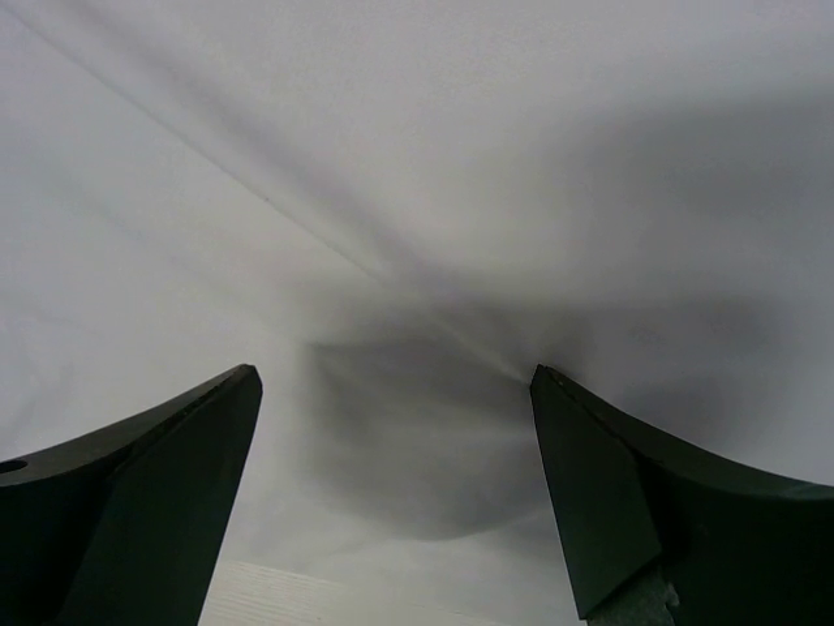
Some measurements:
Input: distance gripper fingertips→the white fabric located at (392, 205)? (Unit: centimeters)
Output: 5 cm
